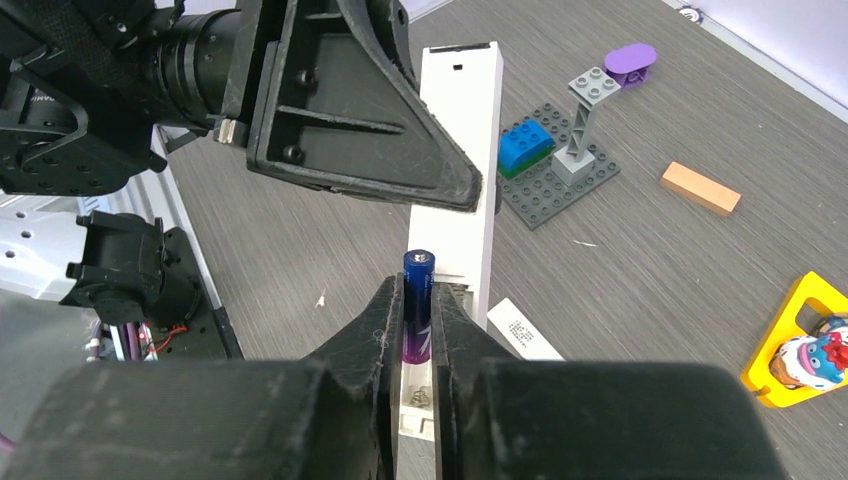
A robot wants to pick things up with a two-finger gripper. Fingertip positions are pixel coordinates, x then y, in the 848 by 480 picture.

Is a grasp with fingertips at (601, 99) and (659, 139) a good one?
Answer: No

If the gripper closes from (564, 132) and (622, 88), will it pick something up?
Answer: Yes

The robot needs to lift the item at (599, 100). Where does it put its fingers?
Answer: [[556, 91], [627, 117]]

